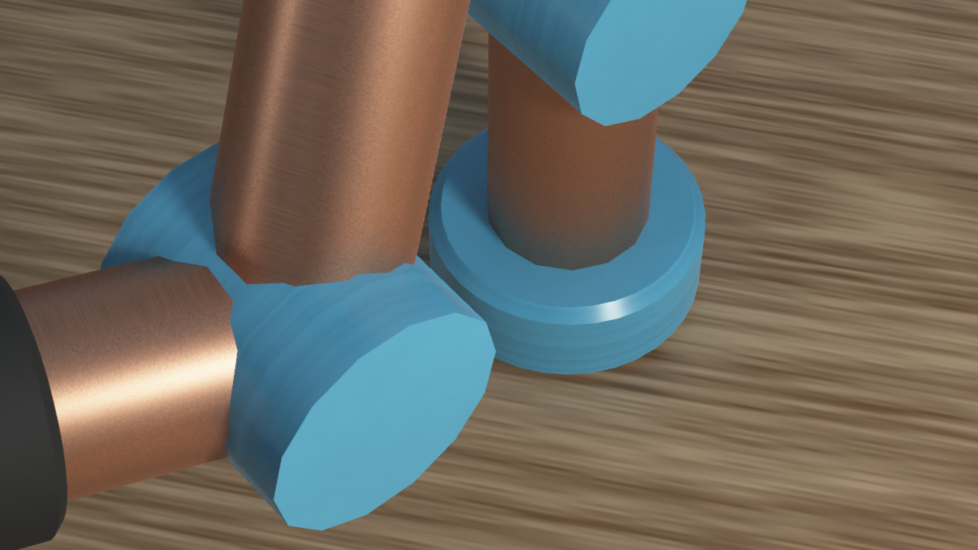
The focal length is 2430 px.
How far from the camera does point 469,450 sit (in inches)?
30.33

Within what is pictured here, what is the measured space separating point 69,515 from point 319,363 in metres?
0.219

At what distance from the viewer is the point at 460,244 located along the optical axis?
2.548 ft

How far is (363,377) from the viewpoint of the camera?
22.35 inches

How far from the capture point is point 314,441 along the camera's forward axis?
57.1cm

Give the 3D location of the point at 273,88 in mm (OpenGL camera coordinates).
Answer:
(-49, 43, -558)

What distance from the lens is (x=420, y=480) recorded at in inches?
30.06

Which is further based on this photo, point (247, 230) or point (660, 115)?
point (660, 115)

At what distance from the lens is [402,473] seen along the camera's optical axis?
24.11 inches

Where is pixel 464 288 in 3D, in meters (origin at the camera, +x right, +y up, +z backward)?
(-0.008, -0.004, -0.772)

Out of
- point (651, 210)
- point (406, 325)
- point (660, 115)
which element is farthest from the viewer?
point (660, 115)

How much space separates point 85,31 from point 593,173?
0.777ft

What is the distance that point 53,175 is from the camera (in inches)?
33.01

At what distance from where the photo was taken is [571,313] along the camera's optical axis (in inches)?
29.99

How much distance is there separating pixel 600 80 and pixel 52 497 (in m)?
0.205

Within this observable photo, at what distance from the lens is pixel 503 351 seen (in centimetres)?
78.2

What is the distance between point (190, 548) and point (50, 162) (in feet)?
0.546

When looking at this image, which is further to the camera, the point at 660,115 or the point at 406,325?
the point at 660,115

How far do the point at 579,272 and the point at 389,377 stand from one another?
20.2 cm

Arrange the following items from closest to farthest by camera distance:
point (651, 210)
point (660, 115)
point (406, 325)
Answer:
point (406, 325), point (651, 210), point (660, 115)

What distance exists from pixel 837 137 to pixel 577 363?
141mm

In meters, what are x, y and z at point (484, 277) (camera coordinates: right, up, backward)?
(-0.002, -0.001, -0.768)

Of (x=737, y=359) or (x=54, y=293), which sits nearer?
(x=54, y=293)
